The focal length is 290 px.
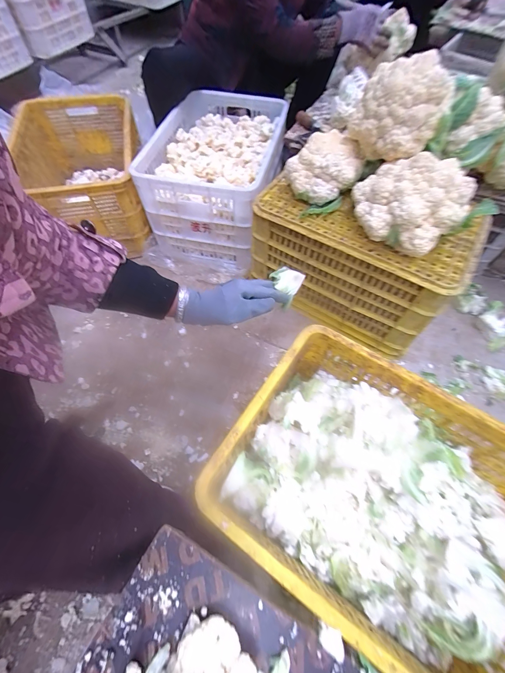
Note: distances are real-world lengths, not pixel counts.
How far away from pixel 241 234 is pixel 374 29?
77.7 centimetres

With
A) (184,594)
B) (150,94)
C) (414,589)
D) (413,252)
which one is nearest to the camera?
(184,594)

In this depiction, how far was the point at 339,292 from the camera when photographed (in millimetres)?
755

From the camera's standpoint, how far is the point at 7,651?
21.11 inches

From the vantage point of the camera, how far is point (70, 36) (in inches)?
54.12

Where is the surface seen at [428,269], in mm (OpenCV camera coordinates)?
(377, -144, 621)

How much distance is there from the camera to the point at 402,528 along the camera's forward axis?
496 mm

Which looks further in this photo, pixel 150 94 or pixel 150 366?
pixel 150 94

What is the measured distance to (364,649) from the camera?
328 mm

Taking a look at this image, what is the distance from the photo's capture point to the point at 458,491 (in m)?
0.524

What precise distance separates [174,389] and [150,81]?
967mm

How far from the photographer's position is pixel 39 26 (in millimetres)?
1276

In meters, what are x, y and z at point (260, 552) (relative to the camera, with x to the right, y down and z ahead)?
(0.011, 0.276, 0.370)

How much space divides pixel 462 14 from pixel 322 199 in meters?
1.806

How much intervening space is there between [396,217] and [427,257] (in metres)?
0.144

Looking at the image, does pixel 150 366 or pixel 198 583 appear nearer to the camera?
pixel 198 583

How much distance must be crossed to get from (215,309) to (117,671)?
445 millimetres

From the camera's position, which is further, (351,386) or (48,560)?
(351,386)

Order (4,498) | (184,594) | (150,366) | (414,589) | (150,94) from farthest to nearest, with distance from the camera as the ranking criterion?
(150,94)
(150,366)
(414,589)
(184,594)
(4,498)

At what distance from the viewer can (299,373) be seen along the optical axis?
0.678m

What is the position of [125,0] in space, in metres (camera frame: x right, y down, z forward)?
(-0.781, -2.072, 1.782)

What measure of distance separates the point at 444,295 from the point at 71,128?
137.3 centimetres

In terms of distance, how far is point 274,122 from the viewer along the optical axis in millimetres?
994
